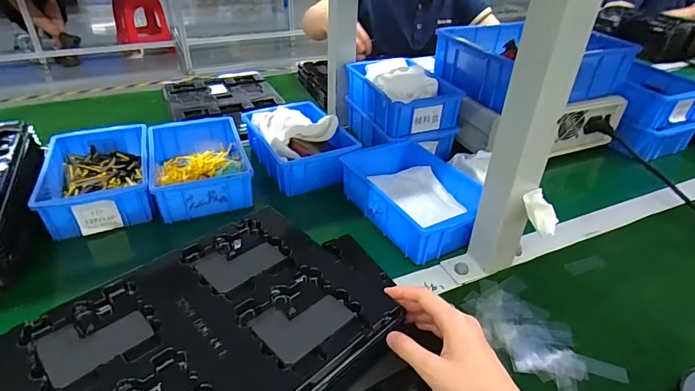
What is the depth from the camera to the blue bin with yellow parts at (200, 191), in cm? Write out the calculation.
Opposite edges: (200, 119), (200, 216)
True size across the view ≈ 15.3 cm
Size in pixels = 216 - 119 = 97 px
Focal length ≈ 420 px
Distance from the camera = focal length * true size / size in pixels = 420 * 15.3 / 97 = 66.2 cm
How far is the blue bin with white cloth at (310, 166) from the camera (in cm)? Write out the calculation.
Opposite edges: (259, 162), (351, 135)
True size across the view ≈ 16.2 cm
Size in pixels = sqrt((351 - 259)^2 + (162 - 135)^2) = 96 px
Distance from the camera = focal length * true size / size in pixels = 420 * 16.2 / 96 = 70.9 cm
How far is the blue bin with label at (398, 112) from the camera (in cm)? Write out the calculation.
Opposite edges: (348, 82), (457, 118)
True size across the view ≈ 20.6 cm
Size in pixels = sqrt((457 - 348)^2 + (118 - 82)^2) = 115 px
Distance from the camera = focal length * true size / size in pixels = 420 * 20.6 / 115 = 75.2 cm
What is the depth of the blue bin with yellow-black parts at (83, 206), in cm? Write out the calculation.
Opposite edges: (28, 204), (153, 204)
True size across the view ≈ 18.6 cm
Size in pixels = 153 - 28 = 125 px
Distance from the camera = focal length * true size / size in pixels = 420 * 18.6 / 125 = 62.5 cm
